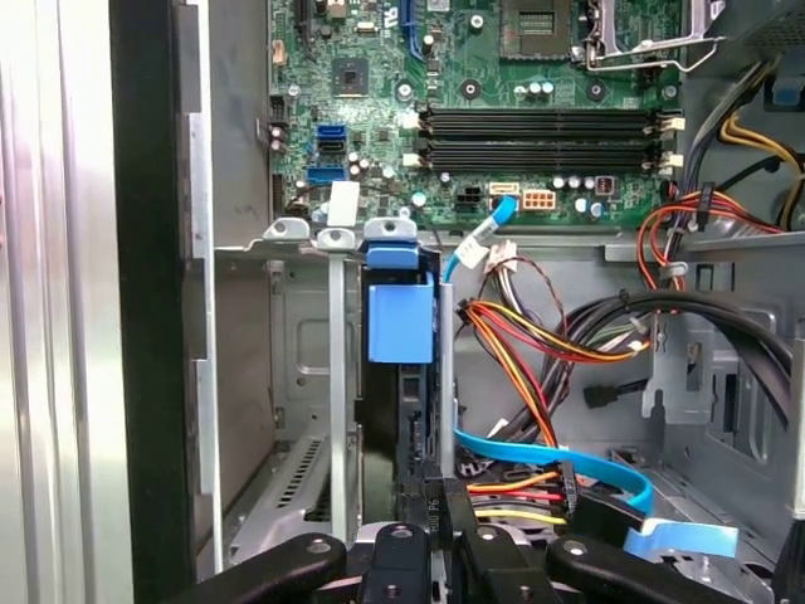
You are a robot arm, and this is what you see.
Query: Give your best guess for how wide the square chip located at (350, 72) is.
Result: 0.021 meters, roughly.
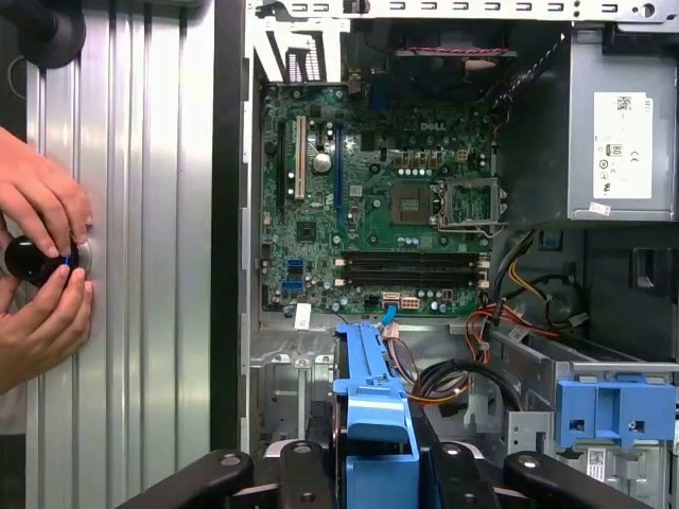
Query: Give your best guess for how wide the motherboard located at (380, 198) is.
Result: 0.245 meters, roughly.
